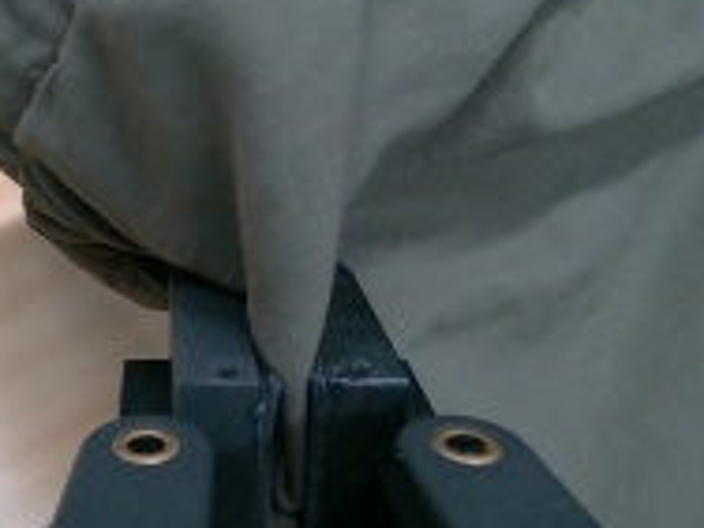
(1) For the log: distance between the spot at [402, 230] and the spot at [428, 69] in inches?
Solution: 2.0 in
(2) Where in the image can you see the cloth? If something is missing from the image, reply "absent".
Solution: [548, 106]
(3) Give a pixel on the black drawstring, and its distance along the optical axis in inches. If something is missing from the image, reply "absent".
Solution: absent
